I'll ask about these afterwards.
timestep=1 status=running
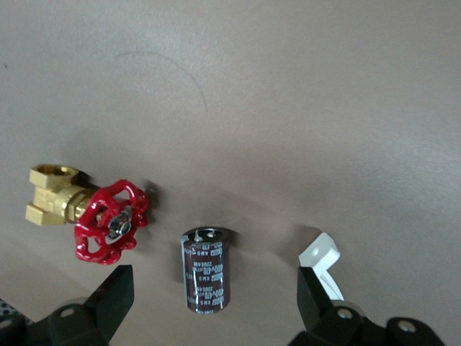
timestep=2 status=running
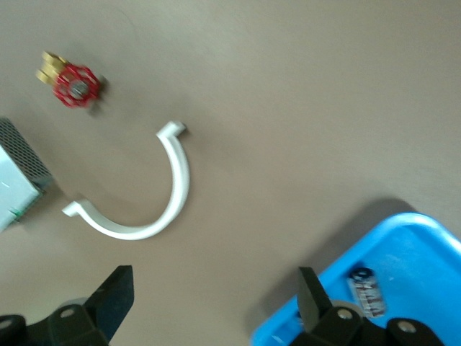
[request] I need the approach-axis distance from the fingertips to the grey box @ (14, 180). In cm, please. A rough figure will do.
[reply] 19
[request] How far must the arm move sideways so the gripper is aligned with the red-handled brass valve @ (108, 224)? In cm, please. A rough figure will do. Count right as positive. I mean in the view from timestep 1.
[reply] -6
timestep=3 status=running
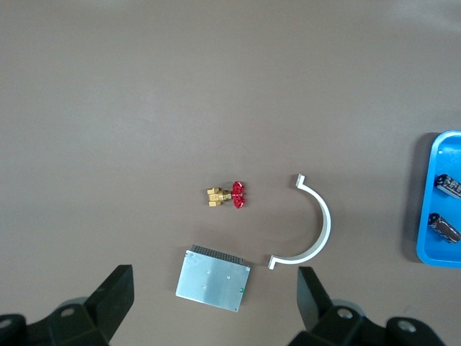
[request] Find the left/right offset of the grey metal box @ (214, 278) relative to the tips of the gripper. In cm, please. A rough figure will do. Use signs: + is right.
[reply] -3
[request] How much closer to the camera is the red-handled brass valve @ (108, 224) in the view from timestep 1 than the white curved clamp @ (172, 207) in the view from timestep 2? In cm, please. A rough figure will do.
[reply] 18
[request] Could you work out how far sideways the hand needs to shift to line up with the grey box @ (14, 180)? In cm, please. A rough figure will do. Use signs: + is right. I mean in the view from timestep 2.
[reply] -27
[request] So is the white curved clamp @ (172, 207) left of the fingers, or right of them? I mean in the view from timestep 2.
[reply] left
